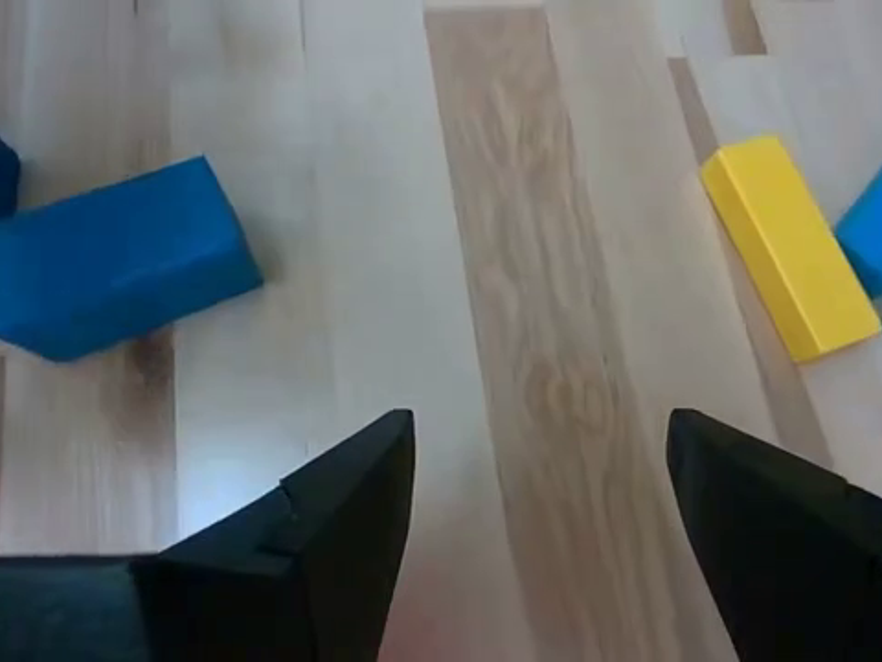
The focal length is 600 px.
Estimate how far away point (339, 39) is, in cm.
20.7
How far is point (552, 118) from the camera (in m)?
0.21
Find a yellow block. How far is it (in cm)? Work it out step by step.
Location: (768, 212)
Opposite edges: (737, 144), (839, 346)
Span in the image = sqrt((839 - 737)^2 + (346 - 144)^2) = 226 px
Physical span: about 7.3 cm
Distance = focal length * physical span / span in the image = 600 * 7.3 / 226 = 19.4 cm
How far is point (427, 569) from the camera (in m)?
0.16
